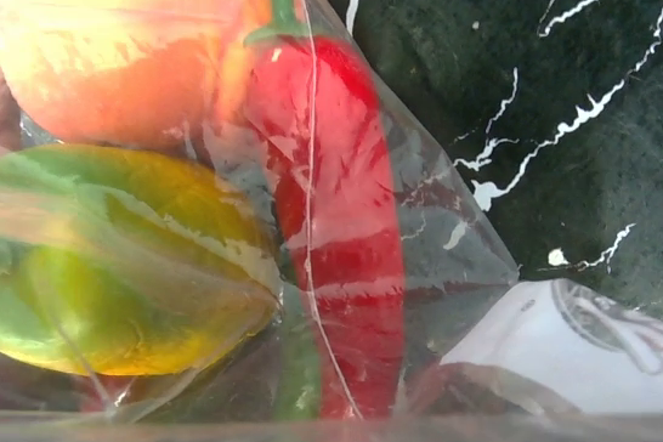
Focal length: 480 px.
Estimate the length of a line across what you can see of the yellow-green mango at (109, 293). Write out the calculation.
Real size ≈ 4.9 cm
Edges: (107, 374), (113, 148)
Size in the image = √((113 − 107)² + (374 − 148)²) = 226 px
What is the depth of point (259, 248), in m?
0.12
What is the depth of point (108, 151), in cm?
10.4
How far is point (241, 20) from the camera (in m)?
0.11
